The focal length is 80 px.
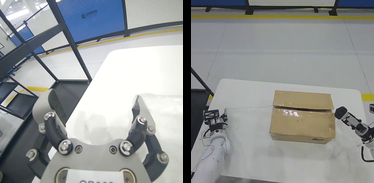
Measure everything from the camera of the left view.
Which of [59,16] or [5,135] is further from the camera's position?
[5,135]

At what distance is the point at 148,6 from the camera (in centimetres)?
129.0

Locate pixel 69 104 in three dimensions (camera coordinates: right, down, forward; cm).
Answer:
(-13.3, 7.9, 51.2)

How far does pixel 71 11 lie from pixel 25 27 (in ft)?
4.809

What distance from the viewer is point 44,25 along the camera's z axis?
2076 millimetres

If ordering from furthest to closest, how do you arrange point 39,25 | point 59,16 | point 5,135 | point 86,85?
point 39,25
point 5,135
point 86,85
point 59,16

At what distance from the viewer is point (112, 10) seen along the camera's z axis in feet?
5.004

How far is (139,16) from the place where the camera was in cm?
145.4

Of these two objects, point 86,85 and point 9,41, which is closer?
point 86,85

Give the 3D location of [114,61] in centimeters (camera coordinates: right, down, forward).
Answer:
(8.1, -10.6, 28.3)

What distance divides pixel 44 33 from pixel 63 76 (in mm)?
1325

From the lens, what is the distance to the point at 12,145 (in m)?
0.446

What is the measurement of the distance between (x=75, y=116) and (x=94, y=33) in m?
2.336

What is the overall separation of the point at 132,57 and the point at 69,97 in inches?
16.86

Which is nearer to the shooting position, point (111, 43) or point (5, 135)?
point (5, 135)

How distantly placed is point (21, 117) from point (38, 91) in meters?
0.494

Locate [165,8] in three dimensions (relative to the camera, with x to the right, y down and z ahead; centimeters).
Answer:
(131.0, -147.2, 119.4)

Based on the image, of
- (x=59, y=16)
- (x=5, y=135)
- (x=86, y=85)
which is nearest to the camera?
(x=59, y=16)

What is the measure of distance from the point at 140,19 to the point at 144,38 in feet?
1.343

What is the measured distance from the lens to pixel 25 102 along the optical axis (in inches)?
50.78

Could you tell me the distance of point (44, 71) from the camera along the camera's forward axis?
6.334ft

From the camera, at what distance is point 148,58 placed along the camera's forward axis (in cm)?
23.4

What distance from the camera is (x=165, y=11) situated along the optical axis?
4.041 feet
